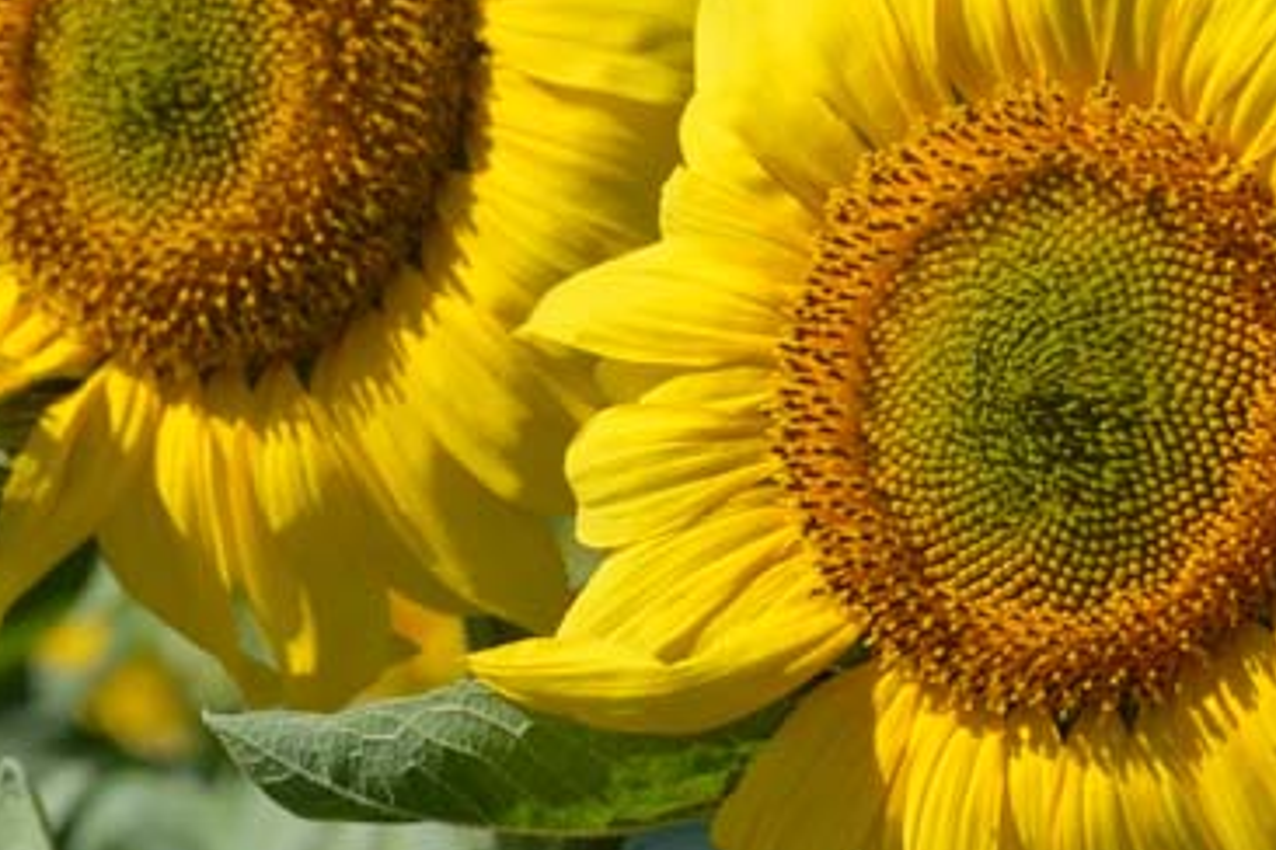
The depth of the sunflower at pixel (1124, 412) is 102.2cm.
The z-distance from the camera to the flower disc at pixel (1065, 405) is 102.7cm.
The z-distance from the camera to pixel (1138, 559) is 102.1cm.
Along the camera's viewing axis, pixel (556, 736) is 104.0cm out.
From where the picture was taken, pixel (1037, 266) is about 103.1cm away.
